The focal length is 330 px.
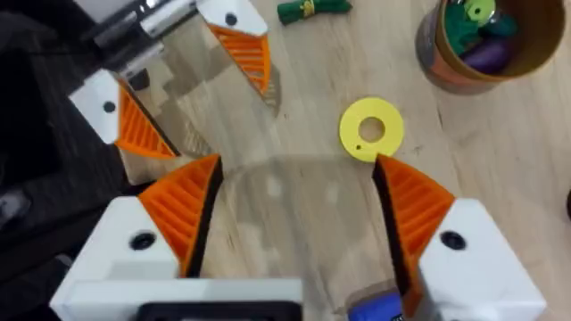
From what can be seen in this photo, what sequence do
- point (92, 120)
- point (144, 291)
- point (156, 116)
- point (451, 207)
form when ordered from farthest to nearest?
1. point (156, 116)
2. point (92, 120)
3. point (451, 207)
4. point (144, 291)

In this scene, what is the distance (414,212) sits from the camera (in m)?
0.137

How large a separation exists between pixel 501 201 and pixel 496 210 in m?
0.016

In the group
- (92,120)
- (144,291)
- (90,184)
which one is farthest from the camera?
(90,184)

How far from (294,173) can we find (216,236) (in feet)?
0.472

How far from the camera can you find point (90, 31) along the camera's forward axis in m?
0.261

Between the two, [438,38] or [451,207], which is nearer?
[451,207]

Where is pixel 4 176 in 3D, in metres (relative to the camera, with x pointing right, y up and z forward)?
(-1.097, -0.080, 1.258)

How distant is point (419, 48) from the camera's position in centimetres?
44.6

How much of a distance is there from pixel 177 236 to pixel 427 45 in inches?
15.79

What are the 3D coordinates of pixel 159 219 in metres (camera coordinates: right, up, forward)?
(-0.052, -0.026, 0.130)

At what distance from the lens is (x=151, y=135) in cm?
29.1

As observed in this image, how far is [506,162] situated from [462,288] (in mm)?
452

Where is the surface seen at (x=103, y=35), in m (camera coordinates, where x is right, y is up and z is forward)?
(-0.152, 0.099, 0.266)

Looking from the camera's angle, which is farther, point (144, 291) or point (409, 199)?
point (409, 199)

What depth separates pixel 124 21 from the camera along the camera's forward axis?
0.268 m

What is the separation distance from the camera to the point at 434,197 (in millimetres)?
142

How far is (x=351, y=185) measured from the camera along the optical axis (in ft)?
1.530

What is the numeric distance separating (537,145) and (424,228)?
0.460 meters

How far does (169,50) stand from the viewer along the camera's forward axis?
18.10 inches

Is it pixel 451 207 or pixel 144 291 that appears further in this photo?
pixel 451 207

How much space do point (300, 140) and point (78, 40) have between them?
11.12 inches

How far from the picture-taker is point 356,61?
463mm
